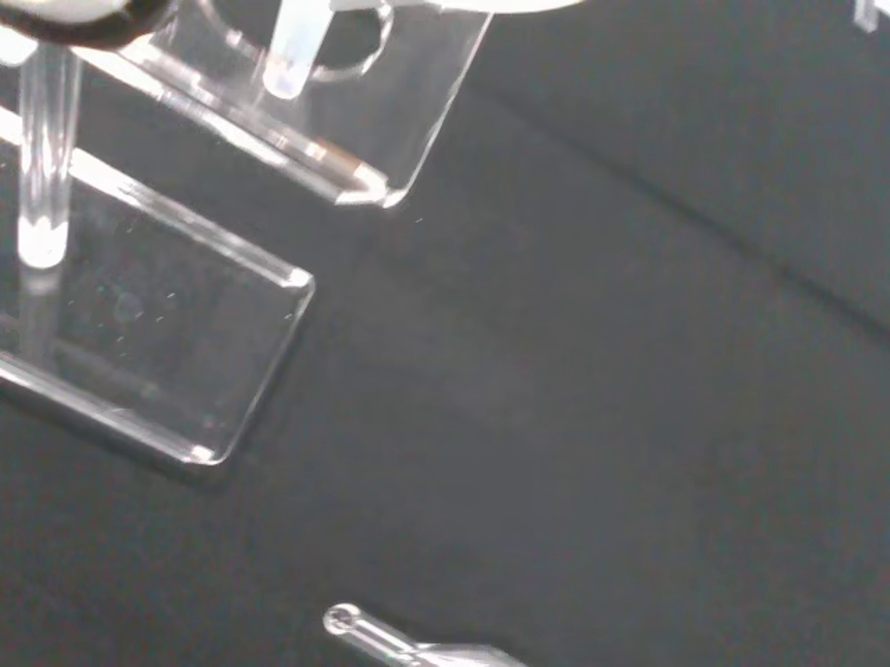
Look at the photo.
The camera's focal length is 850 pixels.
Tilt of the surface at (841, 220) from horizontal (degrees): 0 deg
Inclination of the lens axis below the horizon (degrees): 55 deg
